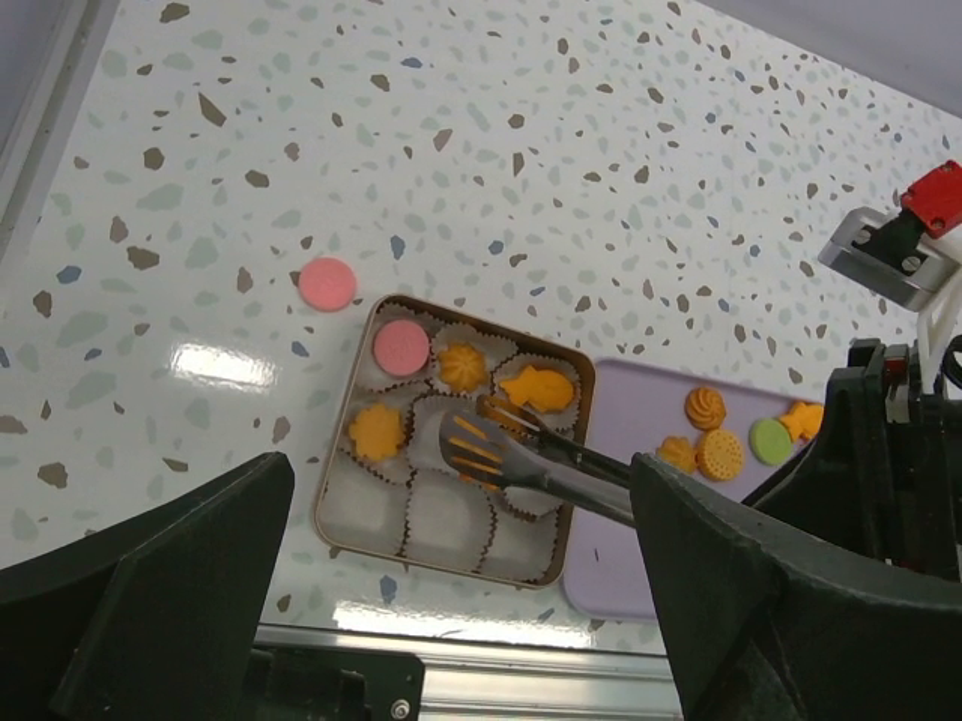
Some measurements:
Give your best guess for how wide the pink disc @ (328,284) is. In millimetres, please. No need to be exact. ~44 mm.
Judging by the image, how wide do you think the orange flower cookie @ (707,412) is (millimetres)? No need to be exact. ~38 mm.
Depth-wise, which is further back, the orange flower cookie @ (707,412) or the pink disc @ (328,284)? The orange flower cookie.
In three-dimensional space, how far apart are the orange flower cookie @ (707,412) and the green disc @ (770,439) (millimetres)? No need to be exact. ~78 mm.
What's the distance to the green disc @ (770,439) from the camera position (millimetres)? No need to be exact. ~567 mm.
